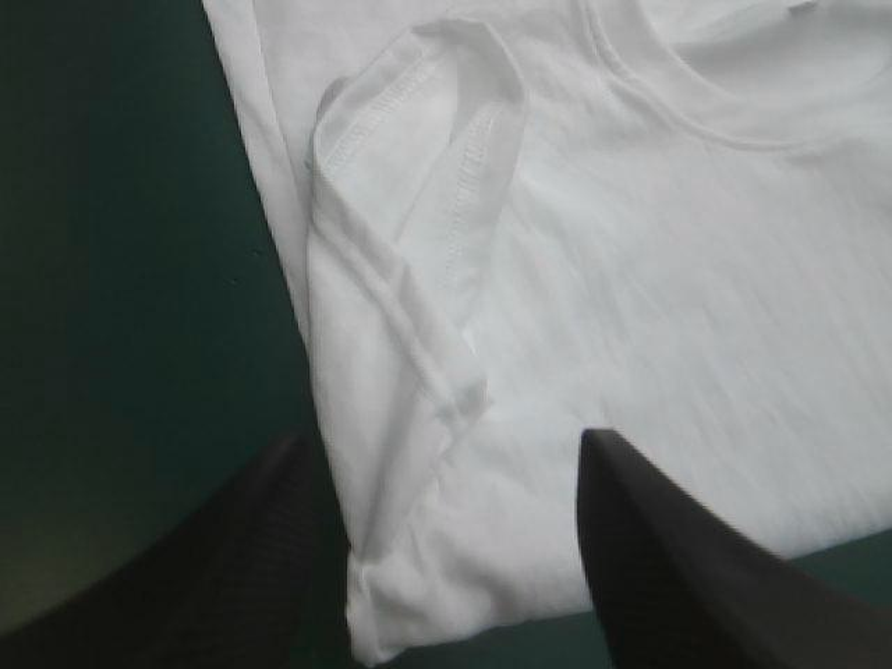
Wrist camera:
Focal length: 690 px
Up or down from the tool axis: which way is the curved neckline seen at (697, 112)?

Move the gripper up.

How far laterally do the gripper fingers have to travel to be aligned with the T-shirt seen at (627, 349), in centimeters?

7.4 centimeters to the right, more or less.

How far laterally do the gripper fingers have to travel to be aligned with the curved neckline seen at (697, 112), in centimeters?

11.4 centimeters to the right, more or less.

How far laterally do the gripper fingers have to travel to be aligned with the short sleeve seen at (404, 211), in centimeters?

1.4 centimeters to the left, more or less.

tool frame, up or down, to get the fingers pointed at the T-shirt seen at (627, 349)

Move down.

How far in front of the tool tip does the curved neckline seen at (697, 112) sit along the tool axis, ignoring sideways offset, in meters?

Roughly 0.214 meters.

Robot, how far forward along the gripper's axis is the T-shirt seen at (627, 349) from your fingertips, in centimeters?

Around 14.8 centimeters to go.

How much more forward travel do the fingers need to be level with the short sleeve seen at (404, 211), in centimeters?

About 17.0 centimeters along the axis.

